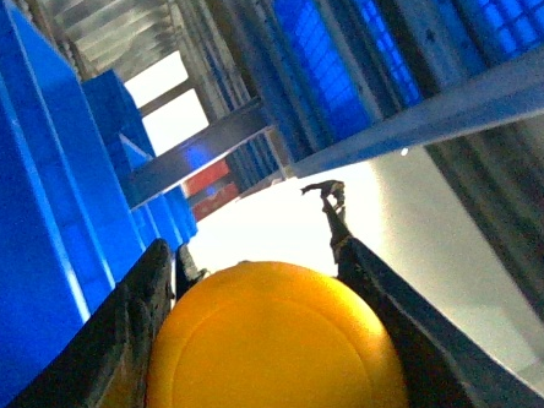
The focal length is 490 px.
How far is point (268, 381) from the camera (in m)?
0.07
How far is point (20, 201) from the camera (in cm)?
34.9
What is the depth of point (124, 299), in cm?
7.6
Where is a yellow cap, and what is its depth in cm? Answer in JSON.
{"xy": [271, 349], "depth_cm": 7.1}
